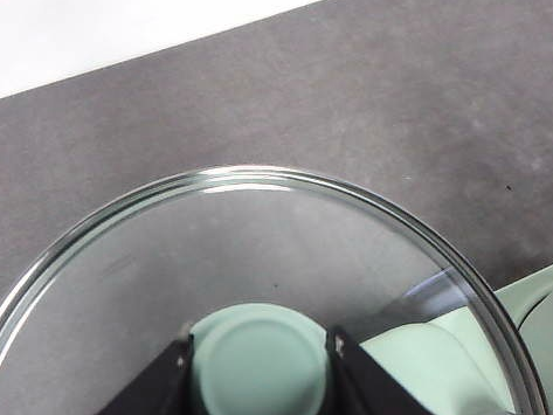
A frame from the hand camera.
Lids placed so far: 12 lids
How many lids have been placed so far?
12 lids
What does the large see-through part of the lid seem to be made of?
It seems to be made of clear glass.
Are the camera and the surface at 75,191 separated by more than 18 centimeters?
Yes
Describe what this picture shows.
A black gripper holds a round transparent lid by its mint-green knob above a grey surface, with a mint-green object partly visible at the lower right.
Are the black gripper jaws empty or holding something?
Holding something
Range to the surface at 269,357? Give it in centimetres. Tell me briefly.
It's about 10.6 centimeters away.
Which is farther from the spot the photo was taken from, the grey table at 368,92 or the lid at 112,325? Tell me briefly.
The grey table, by depth.
